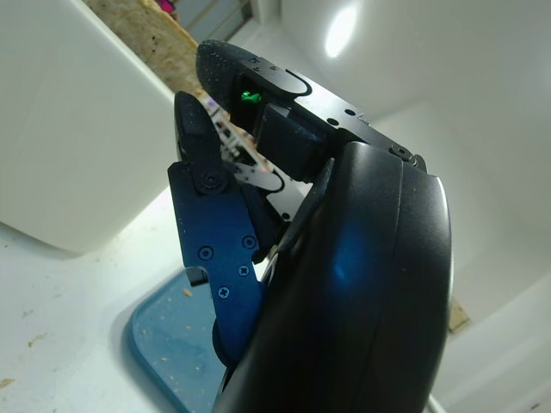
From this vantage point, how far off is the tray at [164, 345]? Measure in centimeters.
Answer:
23.3cm
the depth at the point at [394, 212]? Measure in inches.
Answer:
2.4in
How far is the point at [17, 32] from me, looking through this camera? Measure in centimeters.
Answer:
13.5cm
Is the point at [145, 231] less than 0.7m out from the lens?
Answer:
yes
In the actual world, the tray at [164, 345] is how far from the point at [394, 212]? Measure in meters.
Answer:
0.245m
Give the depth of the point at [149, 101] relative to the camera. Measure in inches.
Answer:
7.0in
